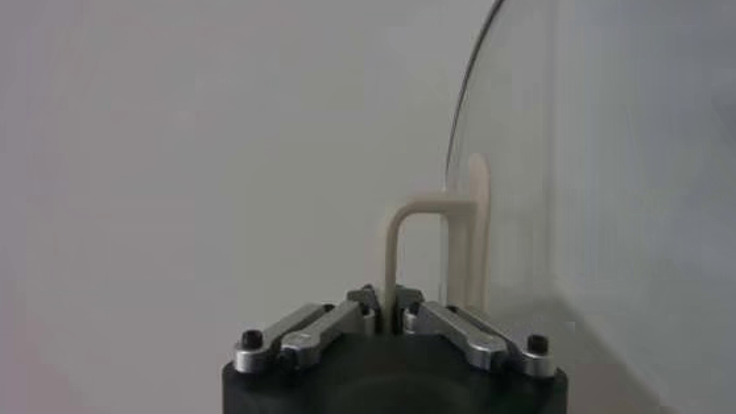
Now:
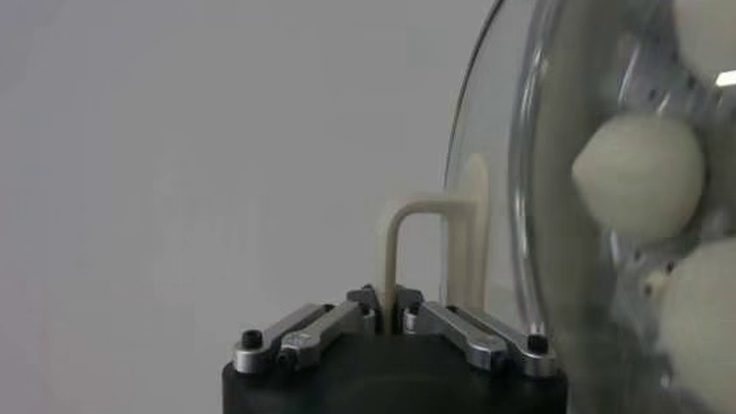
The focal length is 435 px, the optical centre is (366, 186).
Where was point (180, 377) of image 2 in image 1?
[170, 88]
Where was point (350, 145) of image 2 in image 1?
out of view
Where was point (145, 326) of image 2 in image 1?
[128, 42]
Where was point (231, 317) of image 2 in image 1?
[204, 17]
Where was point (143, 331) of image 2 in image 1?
[127, 47]
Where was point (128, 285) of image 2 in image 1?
[103, 2]
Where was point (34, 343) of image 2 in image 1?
[35, 77]
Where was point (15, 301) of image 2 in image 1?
[6, 38]
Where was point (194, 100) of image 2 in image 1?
out of view
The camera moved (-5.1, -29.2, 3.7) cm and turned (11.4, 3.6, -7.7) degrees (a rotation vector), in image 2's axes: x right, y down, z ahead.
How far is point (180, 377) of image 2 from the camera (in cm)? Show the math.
In image 1: (170, 88)
Lens distortion: small
Without the rotation = (170, 88) rotated by (-11.4, -3.6, 7.7) degrees = (152, 147)
Shift in y = 147 − 377 = -230 px
Pixels from centre = 147 − 186 = -39 px
Depth = (focal length × move down − pixels from centre × move ahead) / shift = (435 × (-29.2) − (-39) × 3.7) / (-230) = (-12702 − (-144.3)) / (-230) = -12557.7 / (-230) = 54.6 cm
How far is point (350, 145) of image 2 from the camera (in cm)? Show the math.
In image 1: out of view, so can't triangulate
Depth by eye ≈ 51.5 cm
